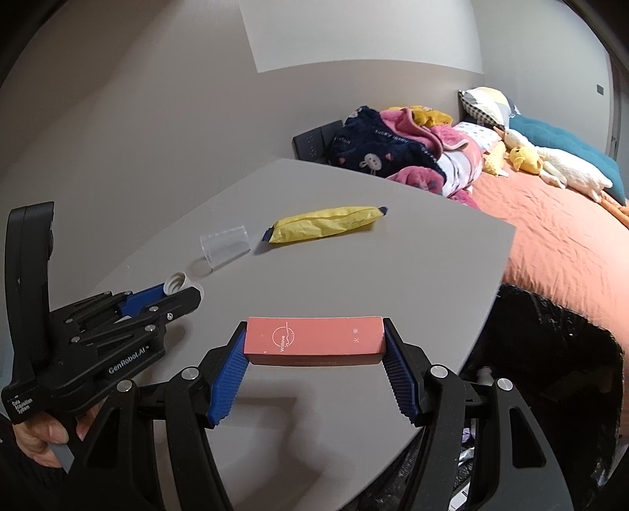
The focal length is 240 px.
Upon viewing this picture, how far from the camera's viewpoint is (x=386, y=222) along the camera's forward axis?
283 mm

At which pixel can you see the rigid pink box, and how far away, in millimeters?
(313, 340), 104 millimeters

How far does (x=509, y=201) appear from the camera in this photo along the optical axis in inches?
27.05

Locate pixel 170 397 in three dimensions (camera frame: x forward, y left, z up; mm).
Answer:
(58, 46, -42)

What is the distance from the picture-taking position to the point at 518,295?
0.866ft

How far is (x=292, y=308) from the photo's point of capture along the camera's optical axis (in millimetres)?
223

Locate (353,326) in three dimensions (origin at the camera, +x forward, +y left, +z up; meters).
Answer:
(0.108, -0.018, -0.029)

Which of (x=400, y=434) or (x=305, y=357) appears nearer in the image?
(x=305, y=357)

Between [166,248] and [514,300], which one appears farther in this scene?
[166,248]

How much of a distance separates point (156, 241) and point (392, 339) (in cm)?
45.1

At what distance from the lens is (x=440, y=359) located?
0.158 meters

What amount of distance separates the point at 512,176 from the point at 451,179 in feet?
2.122

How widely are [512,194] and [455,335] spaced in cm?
95.4

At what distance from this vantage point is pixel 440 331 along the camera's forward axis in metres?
0.174

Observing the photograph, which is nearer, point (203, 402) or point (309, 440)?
point (203, 402)

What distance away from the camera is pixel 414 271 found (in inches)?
8.78

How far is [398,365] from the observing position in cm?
8.4

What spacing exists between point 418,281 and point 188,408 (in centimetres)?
21.1
